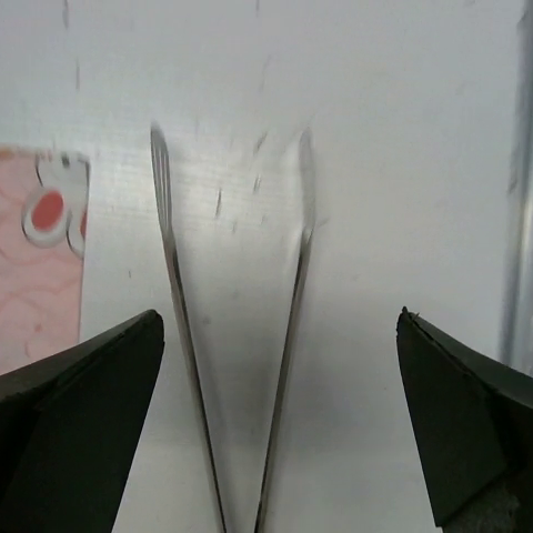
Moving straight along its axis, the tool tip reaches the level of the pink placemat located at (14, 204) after 9.7 centimetres.
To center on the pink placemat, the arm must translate left.
